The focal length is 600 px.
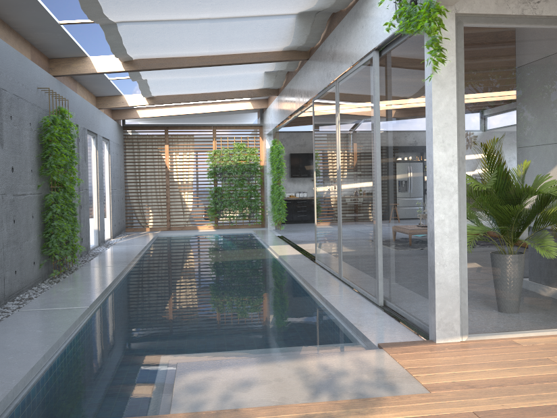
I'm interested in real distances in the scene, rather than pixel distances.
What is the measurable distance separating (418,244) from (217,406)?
2575mm

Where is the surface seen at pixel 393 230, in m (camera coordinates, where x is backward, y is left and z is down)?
(-6.12, -1.18, 0.22)

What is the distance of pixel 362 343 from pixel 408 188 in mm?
1513

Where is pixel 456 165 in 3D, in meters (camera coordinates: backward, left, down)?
(-4.77, -1.43, -0.35)

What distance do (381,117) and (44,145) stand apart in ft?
15.6

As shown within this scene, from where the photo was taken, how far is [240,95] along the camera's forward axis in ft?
46.5

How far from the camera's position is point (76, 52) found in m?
9.33

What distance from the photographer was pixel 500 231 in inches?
193

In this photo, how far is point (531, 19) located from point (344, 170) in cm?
339

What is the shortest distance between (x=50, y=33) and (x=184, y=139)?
403 inches

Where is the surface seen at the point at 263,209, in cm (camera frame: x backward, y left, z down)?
(-1821, 45, 0)

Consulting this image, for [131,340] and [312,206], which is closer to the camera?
[131,340]

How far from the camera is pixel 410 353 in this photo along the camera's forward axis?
14.9ft

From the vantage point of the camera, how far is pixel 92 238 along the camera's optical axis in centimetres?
1292

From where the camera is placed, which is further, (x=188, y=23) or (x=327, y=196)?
(x=327, y=196)

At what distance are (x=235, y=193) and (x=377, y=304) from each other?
11768mm

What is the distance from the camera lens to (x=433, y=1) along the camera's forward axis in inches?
182

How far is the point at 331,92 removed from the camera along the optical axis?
27.8 ft

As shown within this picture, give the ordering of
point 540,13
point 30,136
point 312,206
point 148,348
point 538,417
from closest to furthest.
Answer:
point 538,417
point 540,13
point 148,348
point 30,136
point 312,206

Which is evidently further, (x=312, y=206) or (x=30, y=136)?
(x=312, y=206)

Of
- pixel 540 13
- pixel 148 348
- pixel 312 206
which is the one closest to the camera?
pixel 540 13

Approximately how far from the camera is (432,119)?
186 inches

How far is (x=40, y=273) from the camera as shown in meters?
8.53
